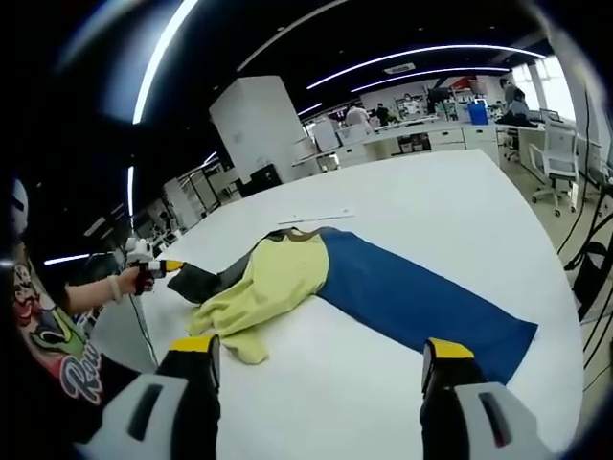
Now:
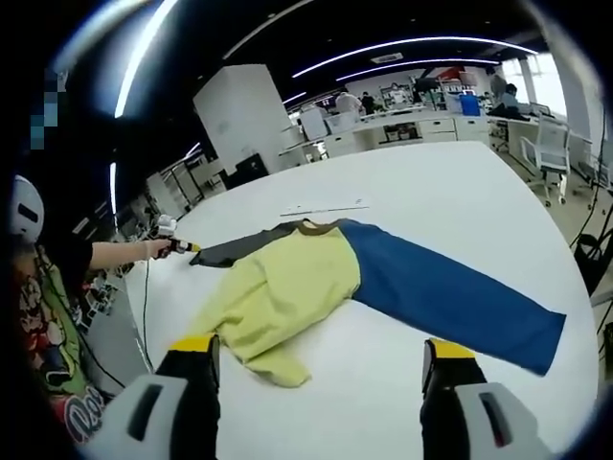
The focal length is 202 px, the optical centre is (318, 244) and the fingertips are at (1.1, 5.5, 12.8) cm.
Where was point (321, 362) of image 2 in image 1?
[282, 346]
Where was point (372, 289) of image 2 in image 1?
[336, 288]
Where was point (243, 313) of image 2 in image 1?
[230, 302]
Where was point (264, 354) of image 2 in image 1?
[236, 333]
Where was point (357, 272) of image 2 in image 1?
[325, 272]
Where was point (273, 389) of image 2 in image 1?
[239, 365]
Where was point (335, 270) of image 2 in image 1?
[306, 270]
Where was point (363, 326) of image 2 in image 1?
[320, 318]
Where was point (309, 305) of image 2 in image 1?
[278, 297]
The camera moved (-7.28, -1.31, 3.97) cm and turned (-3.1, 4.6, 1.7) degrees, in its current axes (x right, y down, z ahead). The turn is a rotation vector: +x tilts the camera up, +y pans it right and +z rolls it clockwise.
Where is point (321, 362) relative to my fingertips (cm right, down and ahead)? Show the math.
In image 1: (282, 346)
Lens distortion: too large to triangulate
Estimated depth ≈ 21.2 cm
Right of the camera ≈ 0.4 cm
Down from the camera ≈ 14.1 cm
From the fingertips = (right, down, depth) − fingertips = (0.4, 14.1, 21.2) − (1.1, 5.5, 12.8) = (-0.7, 8.6, 8.4) cm
Would the fingertips close on that exact spot? no
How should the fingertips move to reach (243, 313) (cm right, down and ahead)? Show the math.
In image 1: (230, 302)
Lens distortion: too large to triangulate
Estimated depth ≈ 30.1 cm
Right of the camera ≈ -12.2 cm
Down from the camera ≈ 11.3 cm
From the fingertips = (right, down, depth) − fingertips = (-12.2, 11.3, 30.1) − (1.1, 5.5, 12.8) = (-13.3, 5.8, 17.3) cm
Would the fingertips close on that exact spot? no
